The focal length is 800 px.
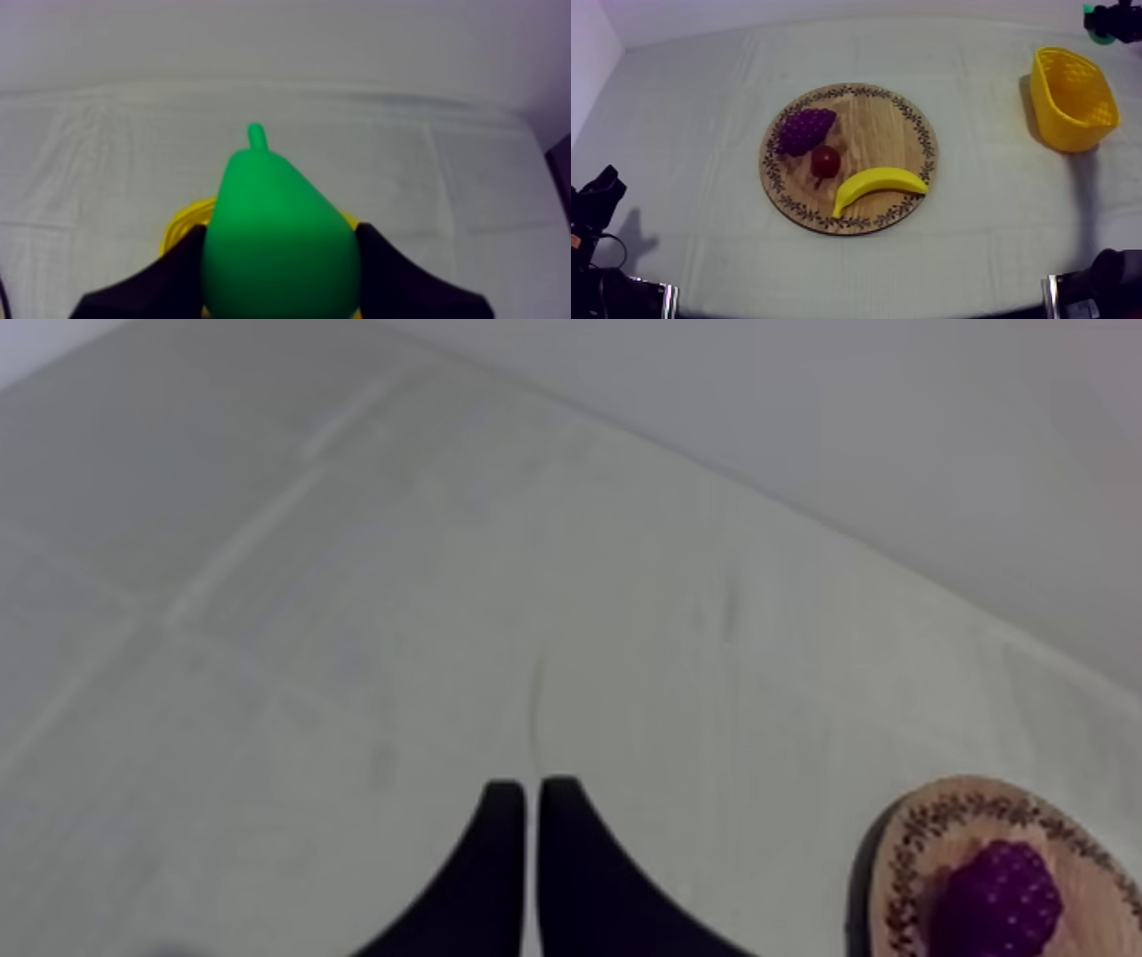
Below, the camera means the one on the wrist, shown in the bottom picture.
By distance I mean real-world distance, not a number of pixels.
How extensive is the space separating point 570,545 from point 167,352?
37.1cm

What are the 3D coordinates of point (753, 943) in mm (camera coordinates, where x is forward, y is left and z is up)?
(331, -83, -135)

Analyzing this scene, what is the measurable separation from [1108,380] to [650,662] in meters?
0.479

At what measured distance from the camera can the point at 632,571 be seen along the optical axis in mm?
518

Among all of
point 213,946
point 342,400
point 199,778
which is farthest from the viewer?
point 342,400

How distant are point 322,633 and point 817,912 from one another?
11.13 inches

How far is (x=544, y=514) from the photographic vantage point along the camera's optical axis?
536 mm

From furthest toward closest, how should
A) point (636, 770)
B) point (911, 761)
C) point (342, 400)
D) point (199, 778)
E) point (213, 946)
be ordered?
point (342, 400), point (911, 761), point (636, 770), point (199, 778), point (213, 946)

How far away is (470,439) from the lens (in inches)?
22.94

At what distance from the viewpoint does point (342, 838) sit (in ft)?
1.023

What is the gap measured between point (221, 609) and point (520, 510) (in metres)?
0.218

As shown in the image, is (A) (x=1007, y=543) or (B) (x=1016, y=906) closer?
(B) (x=1016, y=906)

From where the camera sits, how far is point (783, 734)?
44.4cm

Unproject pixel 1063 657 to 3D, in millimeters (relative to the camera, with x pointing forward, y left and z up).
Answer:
(663, -475, -17)

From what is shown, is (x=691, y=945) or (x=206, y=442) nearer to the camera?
(x=691, y=945)

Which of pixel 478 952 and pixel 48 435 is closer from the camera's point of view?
pixel 478 952

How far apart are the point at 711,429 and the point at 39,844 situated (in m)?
0.581

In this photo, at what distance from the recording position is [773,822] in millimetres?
392

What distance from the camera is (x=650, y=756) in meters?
0.400

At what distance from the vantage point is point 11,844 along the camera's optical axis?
25.4cm

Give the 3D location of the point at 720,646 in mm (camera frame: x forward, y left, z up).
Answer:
(488, -92, -5)

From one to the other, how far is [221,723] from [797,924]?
0.281 metres

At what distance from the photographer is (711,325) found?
0.615 meters
